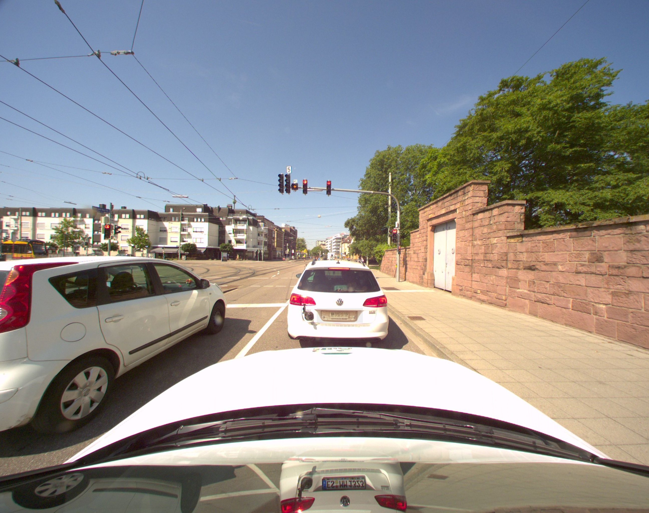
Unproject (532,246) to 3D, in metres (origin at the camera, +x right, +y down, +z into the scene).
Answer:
(4.71, -0.20, 5.62)

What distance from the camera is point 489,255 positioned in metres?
7.08

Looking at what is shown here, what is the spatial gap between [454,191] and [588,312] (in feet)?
18.8

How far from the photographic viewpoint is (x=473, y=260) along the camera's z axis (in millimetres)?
7847

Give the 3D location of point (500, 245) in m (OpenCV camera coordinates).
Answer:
(4.64, -0.26, 6.57)

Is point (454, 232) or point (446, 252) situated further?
point (446, 252)

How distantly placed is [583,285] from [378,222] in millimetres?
23627

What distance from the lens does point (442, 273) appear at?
1059 centimetres

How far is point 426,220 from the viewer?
38.7ft

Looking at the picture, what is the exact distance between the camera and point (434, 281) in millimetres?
11350

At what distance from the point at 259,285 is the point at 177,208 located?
69.4 m

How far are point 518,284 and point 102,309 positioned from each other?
7.84 meters

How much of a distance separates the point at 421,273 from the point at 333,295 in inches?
383

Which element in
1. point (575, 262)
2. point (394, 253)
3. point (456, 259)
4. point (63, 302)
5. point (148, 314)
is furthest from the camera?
point (394, 253)

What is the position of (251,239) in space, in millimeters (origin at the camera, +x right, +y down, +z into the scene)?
(-22611, -4554, 71051)

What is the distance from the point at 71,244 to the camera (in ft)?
178

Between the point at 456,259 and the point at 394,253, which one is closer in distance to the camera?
the point at 456,259

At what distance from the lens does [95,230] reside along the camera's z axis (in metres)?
61.8

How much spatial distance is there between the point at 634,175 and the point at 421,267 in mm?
11514

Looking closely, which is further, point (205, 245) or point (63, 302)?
point (205, 245)

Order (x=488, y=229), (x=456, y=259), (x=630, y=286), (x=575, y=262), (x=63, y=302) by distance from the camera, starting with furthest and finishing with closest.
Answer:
1. (x=456, y=259)
2. (x=488, y=229)
3. (x=575, y=262)
4. (x=630, y=286)
5. (x=63, y=302)

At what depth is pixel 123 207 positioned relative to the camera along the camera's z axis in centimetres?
6705

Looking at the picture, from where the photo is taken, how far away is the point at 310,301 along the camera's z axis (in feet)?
12.2
